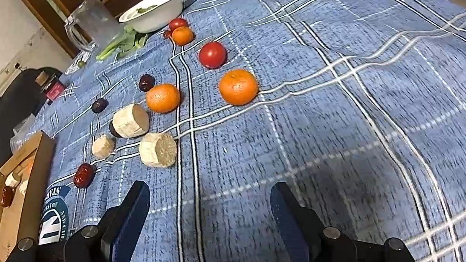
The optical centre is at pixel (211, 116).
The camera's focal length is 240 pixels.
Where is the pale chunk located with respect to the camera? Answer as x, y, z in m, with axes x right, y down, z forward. -0.042, 0.021, 0.191
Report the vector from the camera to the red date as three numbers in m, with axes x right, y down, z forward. -0.145, 0.060, 0.242
